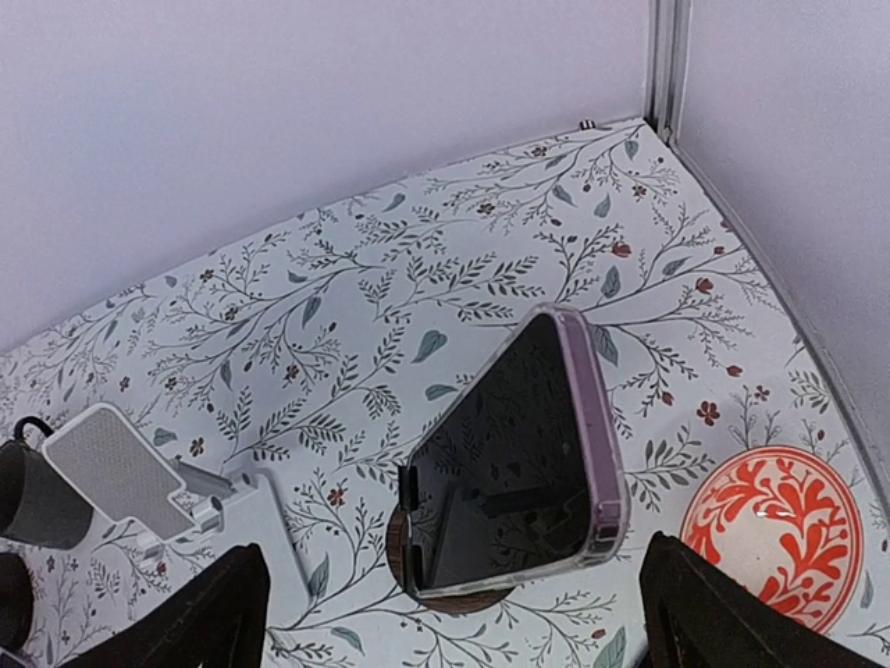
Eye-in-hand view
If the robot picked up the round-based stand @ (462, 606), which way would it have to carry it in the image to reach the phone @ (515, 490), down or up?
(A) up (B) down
(A) up

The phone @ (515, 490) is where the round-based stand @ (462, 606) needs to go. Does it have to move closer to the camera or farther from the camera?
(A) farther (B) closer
(B) closer

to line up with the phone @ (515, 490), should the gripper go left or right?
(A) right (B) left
(A) right

